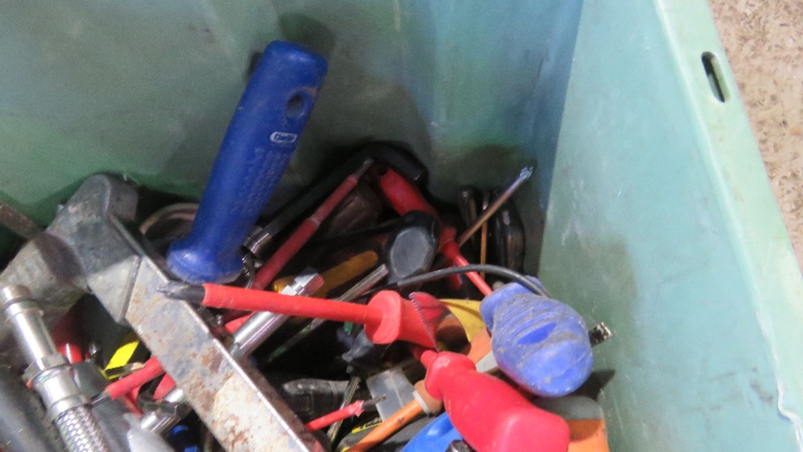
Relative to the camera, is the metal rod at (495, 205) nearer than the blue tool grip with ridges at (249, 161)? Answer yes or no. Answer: no
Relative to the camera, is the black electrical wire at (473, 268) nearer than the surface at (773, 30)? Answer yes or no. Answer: yes
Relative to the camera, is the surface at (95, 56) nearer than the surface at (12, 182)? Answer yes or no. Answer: yes
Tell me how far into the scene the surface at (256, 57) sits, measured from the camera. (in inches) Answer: 13.7 inches
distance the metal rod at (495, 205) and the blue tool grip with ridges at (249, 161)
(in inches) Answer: 5.8 inches
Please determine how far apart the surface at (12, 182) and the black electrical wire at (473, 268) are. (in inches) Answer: 9.4 inches
